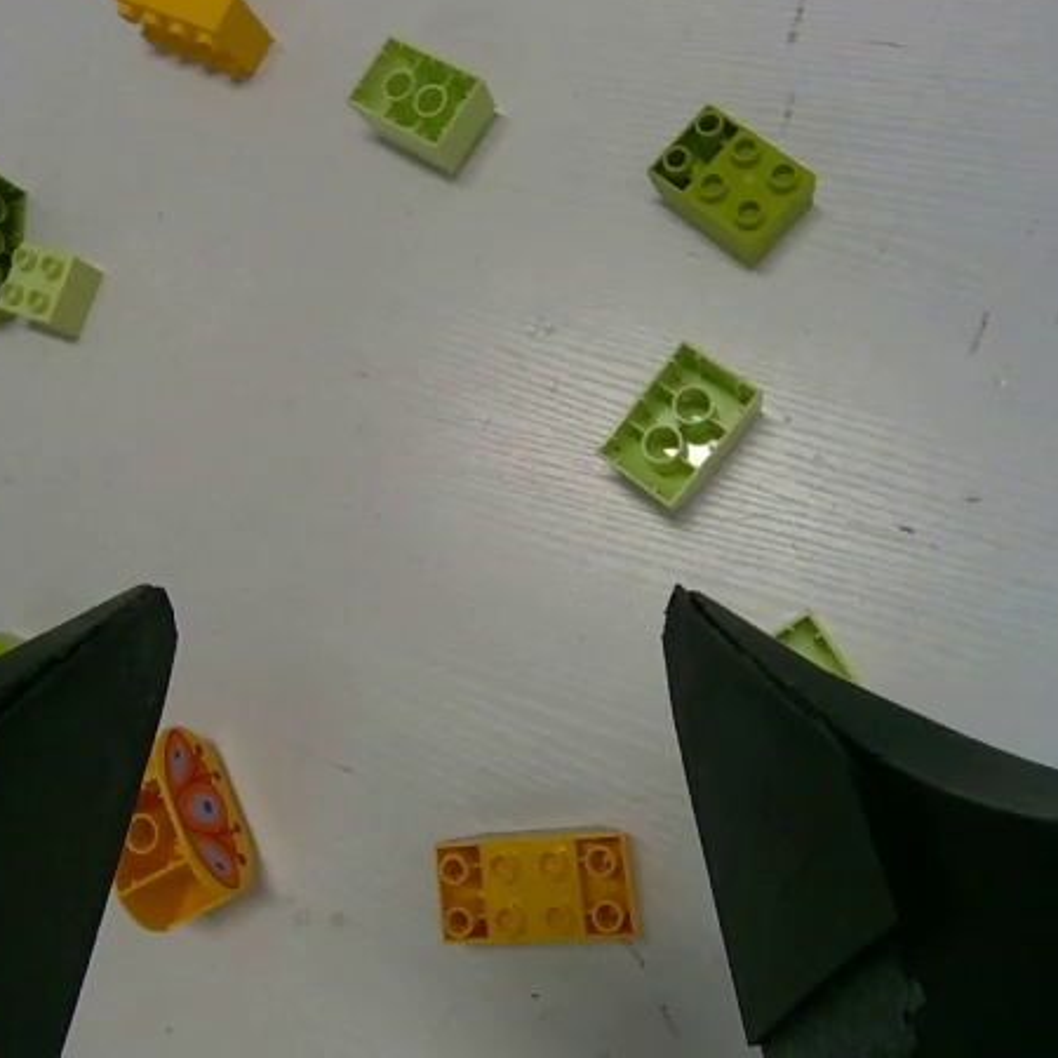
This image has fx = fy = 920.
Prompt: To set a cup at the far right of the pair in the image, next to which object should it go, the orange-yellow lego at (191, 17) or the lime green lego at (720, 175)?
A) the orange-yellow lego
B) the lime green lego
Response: B)

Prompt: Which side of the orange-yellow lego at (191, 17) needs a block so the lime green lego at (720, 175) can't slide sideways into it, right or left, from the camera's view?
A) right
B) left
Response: A)

